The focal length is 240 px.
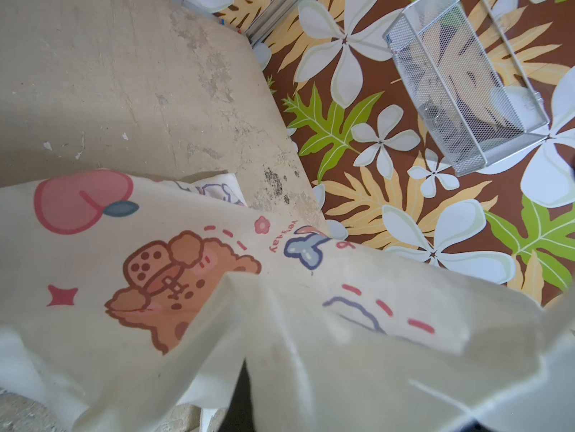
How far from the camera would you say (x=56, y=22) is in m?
0.230

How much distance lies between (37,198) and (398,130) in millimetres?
612

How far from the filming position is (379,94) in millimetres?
562

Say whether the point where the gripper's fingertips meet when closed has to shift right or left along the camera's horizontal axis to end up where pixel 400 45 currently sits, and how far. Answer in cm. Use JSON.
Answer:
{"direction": "right", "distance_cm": 19.5}

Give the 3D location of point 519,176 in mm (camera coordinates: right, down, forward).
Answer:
(434, -70, 493)

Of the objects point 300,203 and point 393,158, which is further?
point 393,158

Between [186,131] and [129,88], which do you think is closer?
[129,88]

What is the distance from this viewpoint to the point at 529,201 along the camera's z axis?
0.496 meters

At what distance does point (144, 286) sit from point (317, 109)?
57.7 centimetres

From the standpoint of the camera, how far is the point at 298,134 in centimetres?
68.0

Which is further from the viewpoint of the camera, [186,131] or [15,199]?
[186,131]

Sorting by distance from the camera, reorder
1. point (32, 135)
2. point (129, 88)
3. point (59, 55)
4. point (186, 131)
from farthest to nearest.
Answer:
point (186, 131) → point (129, 88) → point (59, 55) → point (32, 135)

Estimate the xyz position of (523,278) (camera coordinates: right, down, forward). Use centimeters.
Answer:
(47.4, 11.8, 53.3)

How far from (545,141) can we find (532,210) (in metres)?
0.118

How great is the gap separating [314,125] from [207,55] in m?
0.316

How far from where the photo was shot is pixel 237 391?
6.7cm

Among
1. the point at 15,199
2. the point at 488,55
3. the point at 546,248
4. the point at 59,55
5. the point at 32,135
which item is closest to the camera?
the point at 15,199

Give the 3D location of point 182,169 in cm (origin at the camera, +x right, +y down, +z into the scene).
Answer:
(-13.9, -5.7, 30.6)

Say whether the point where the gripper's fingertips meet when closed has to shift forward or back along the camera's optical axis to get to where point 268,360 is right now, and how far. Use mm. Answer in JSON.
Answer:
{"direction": "back", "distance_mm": 18}

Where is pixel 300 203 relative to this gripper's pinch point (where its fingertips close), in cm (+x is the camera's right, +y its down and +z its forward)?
(3.6, -7.5, 44.9)

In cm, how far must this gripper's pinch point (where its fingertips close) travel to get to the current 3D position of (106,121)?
27.8

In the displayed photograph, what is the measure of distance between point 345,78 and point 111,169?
1.777ft

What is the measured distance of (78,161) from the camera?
211mm

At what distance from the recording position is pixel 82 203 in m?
0.172

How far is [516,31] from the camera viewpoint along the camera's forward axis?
1.454ft

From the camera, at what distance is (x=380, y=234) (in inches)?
25.47

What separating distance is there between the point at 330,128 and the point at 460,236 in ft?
1.232
